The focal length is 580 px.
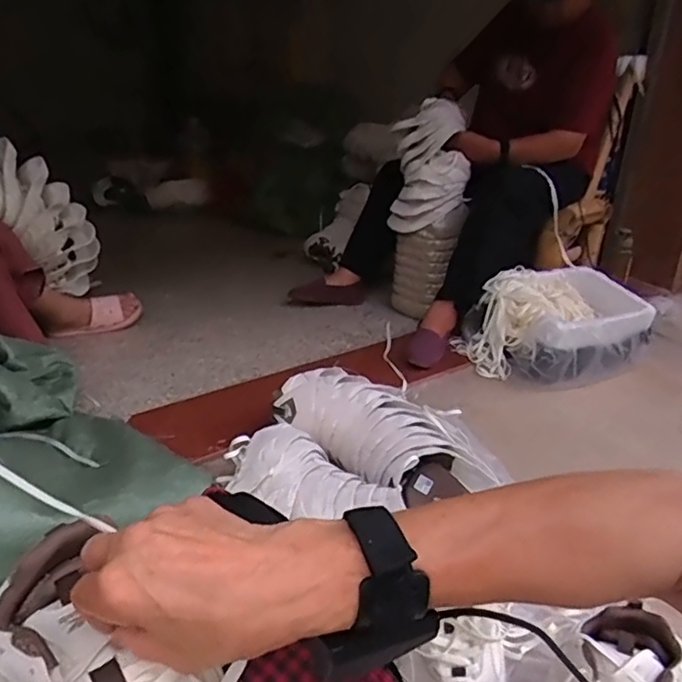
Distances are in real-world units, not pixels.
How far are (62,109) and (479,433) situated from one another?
85.67 inches

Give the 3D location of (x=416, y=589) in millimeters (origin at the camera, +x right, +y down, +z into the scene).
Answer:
(37, 123, 289)

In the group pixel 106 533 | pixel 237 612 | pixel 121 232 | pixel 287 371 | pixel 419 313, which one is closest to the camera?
pixel 237 612

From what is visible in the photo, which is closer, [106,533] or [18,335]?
[106,533]

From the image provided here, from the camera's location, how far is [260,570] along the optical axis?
27.9cm

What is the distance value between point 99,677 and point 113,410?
944 millimetres

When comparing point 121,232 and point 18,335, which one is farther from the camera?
point 121,232

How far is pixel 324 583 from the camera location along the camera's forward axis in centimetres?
27.8

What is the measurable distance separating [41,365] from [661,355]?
4.878ft

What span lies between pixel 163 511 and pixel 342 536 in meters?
0.10

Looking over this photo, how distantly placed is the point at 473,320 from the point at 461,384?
220 mm

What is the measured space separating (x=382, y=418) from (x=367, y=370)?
32.5 centimetres

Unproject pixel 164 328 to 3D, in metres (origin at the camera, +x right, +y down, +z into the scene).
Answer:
(-0.472, -0.035, 1.566)

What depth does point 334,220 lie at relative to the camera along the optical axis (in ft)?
6.69

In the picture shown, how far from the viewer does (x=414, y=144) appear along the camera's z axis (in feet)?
4.71

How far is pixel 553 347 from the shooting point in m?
1.33

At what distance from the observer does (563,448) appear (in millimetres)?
1246

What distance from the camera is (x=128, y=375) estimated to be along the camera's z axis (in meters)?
1.32

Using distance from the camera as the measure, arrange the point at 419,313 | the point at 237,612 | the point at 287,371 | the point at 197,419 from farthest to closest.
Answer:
1. the point at 419,313
2. the point at 287,371
3. the point at 197,419
4. the point at 237,612

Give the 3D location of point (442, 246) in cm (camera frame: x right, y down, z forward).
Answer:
(26.2, -24.4, 151.5)

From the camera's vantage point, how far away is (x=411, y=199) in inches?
58.26

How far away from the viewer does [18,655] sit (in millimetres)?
321

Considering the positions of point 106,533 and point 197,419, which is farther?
point 197,419
